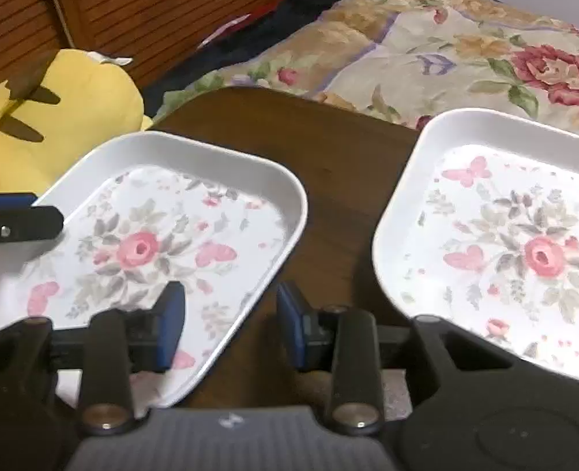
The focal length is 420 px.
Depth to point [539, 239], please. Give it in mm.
181 millimeters

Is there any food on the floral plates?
No, they're empty.

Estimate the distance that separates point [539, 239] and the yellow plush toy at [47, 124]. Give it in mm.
567 millimeters

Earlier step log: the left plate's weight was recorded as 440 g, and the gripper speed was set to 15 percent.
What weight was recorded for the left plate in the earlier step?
The left plate's recorded weight was 440 g.

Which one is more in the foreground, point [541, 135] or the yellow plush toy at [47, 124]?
point [541, 135]

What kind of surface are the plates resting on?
A dark brown, wood-like surface.

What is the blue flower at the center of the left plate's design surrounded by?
The flower is pink, not blue; it's surrounded by greyish leaves.

